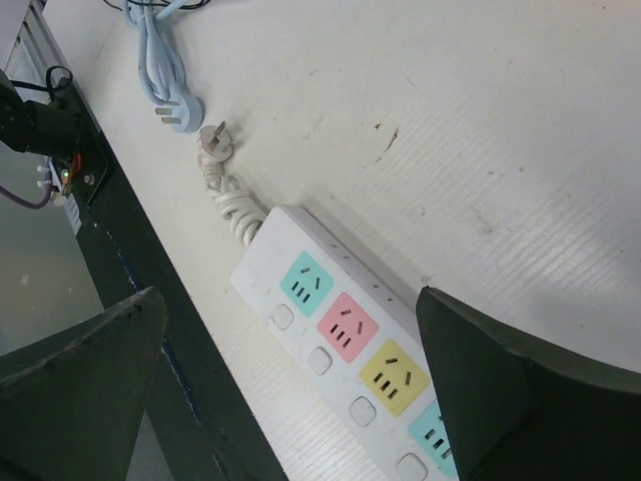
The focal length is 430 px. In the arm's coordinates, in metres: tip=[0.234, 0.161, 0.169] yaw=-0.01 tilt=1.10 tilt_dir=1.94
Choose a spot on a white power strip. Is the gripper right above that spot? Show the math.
White power strip: at (341, 323)
Spot straight below the gripper: (439, 290)
Gap right in the picture ~ -0.056 m
Gap up in the picture ~ -0.021 m
Picture right, in the arm's axes = (cos(yaw), sin(yaw)) = (cos(-0.01), sin(-0.01)) = (1.000, -0.010)
Picture up, in the arm's axes = (-sin(yaw), cos(yaw)) = (0.010, 1.000)
Move = gap right * picture right + gap up * picture up = -0.056 * (1.000, -0.010) + (-0.021) * (0.010, 1.000) = (-0.056, -0.020) m
New position = tip + move = (0.234, 0.161) + (-0.056, -0.020) = (0.178, 0.141) m
Length of the move = sqrt((-0.056)**2 + (-0.020)**2) = 0.059 m
Lined up (within 0.02 m)? 0.059 >= 0.02, so no
